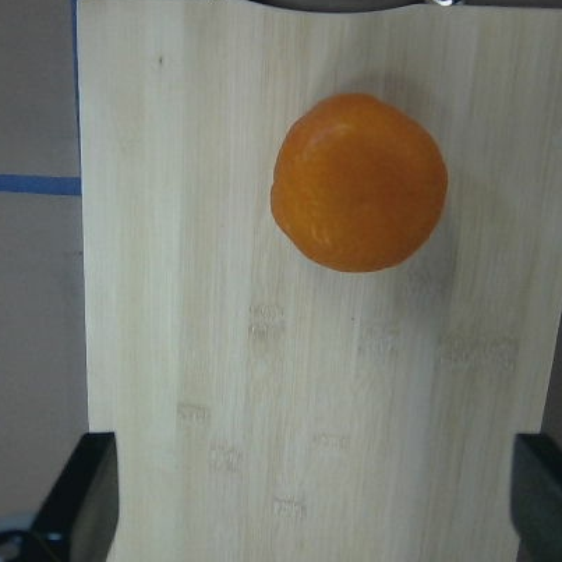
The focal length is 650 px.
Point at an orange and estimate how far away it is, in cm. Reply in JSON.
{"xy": [357, 195], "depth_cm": 24.4}
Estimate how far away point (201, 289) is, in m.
0.34
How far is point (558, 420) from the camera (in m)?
0.33
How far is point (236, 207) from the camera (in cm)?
32.4
